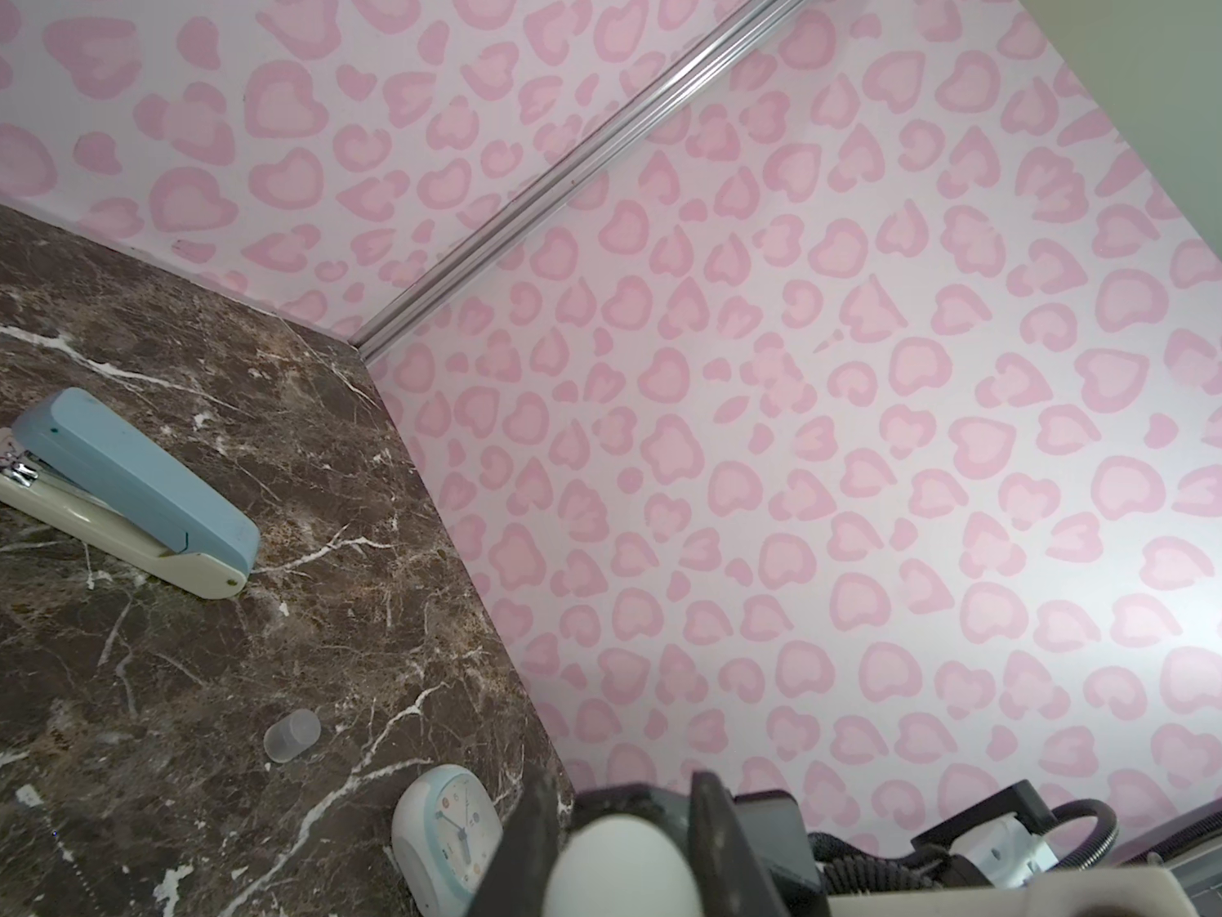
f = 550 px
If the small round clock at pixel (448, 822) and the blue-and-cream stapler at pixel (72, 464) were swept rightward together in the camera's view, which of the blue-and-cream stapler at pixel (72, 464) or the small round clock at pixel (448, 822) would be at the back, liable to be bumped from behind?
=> the blue-and-cream stapler
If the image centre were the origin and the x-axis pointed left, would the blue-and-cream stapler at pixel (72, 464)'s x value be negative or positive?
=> positive
